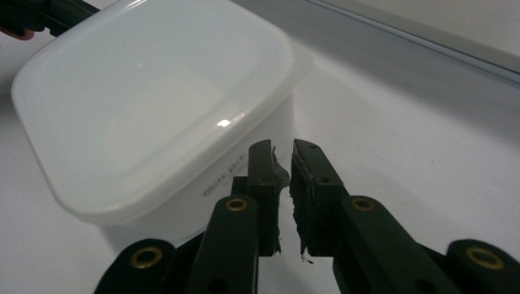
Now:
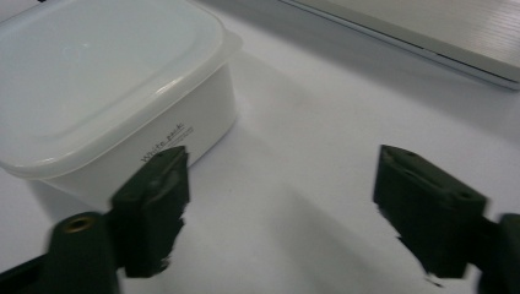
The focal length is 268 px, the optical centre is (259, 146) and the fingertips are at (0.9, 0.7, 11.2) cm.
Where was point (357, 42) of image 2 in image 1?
[429, 61]
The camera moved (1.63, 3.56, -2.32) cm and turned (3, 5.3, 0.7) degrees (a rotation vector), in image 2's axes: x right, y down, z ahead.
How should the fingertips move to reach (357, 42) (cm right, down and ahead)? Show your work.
Match in image 1: (429, 61)
Lens distortion: small
With the camera's turn undone = (429, 61) rotated by (-3, -5.3, -0.7) degrees = (393, 78)
Parallax in x = 393 - 357 = 36 px
Pixels from centre = 393 - 259 = 134 px
Depth = (focal length * move right - pixels from centre * move ahead) / parallax = (268 * 1.63 - 134 * (-2.32)) / 36 = (436.84 - (-310.88)) / 36 = 747.72 / 36 = 20.8 cm
Right of the camera ~ 7.7 cm
Down from the camera ~ -8.2 cm
From the fingertips = (right, down, depth) - fingertips = (7.7, -8.2, 20.8) - (0.9, 0.7, 11.2) = (6.8, -8.9, 9.6) cm
Between the fingers? no
